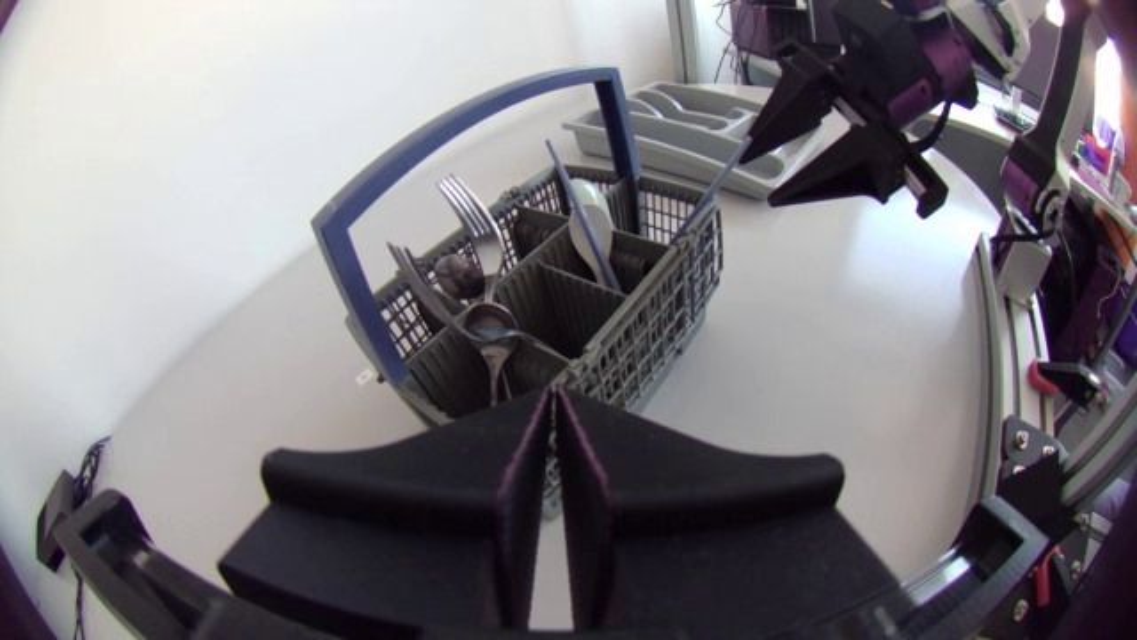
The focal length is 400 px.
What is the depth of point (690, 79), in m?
0.906
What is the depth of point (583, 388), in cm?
17.7
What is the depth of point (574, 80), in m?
0.210
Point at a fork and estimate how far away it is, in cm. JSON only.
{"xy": [480, 223], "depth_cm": 21.1}
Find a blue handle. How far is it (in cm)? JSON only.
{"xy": [388, 168], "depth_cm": 14.7}
